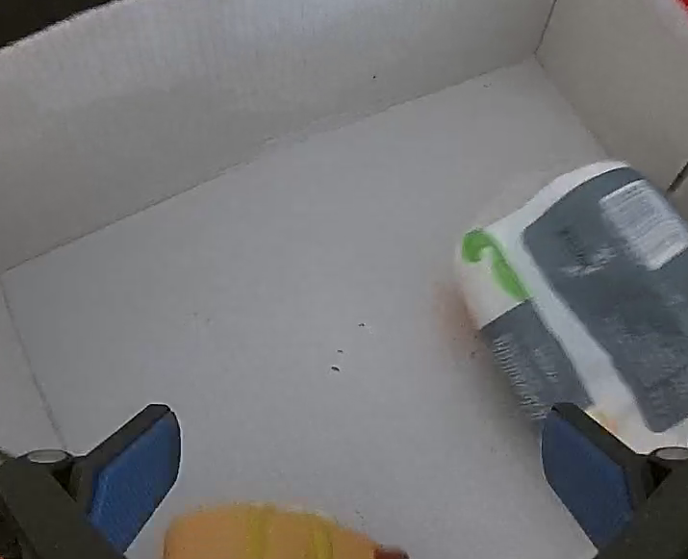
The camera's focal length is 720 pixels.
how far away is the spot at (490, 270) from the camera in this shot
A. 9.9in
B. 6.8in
A

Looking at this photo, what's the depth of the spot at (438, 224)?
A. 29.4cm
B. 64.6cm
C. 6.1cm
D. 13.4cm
A

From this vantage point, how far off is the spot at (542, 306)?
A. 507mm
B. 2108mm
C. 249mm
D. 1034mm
C

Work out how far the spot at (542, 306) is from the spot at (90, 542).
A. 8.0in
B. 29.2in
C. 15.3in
A

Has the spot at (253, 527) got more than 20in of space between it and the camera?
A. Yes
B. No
B

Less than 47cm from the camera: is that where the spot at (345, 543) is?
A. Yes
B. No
A

